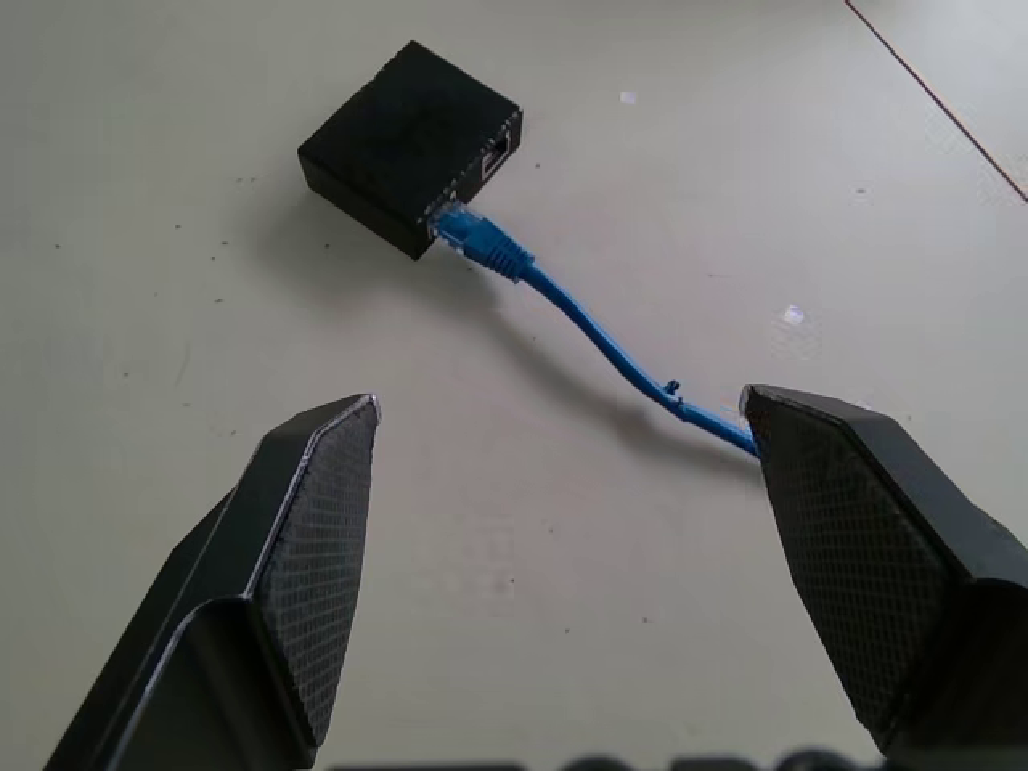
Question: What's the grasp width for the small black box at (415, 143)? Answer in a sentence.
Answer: The width across the small black box at (415, 143) works out to 0.058 metres.

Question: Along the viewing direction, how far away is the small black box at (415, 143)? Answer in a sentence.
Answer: In this image, the depth of the small black box at (415, 143) is roughly 0.189 metres.

